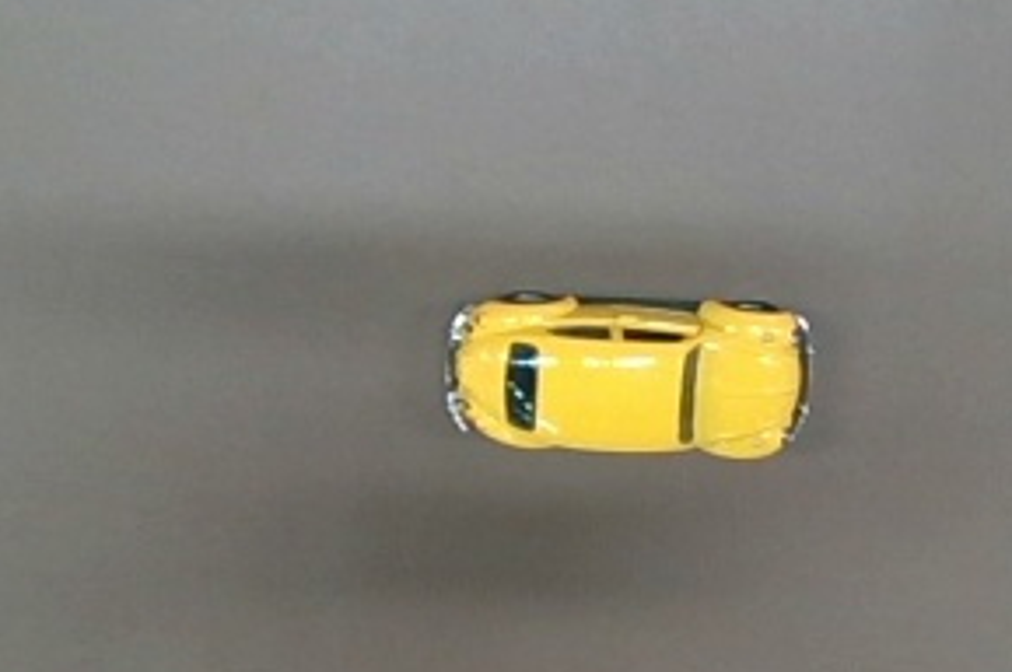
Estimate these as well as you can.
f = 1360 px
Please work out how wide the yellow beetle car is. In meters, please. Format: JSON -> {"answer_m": 0.045}
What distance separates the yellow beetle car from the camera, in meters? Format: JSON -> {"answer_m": 0.397}
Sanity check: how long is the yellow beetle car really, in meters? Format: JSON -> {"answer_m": 0.110}
